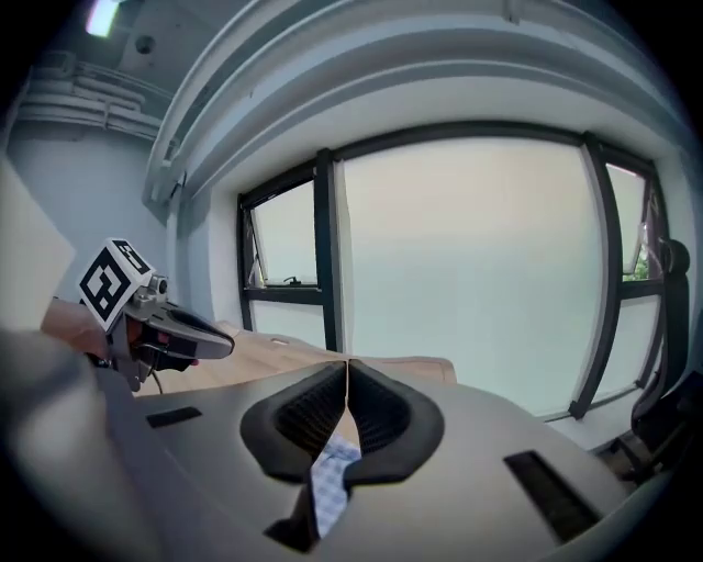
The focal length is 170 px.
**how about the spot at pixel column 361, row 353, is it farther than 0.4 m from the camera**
Yes

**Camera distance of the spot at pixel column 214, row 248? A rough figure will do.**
Roughly 1.11 m

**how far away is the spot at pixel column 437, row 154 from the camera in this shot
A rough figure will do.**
Roughly 0.71 m

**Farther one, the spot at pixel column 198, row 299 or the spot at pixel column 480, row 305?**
The spot at pixel column 198, row 299

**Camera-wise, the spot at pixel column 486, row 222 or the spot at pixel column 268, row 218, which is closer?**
The spot at pixel column 486, row 222

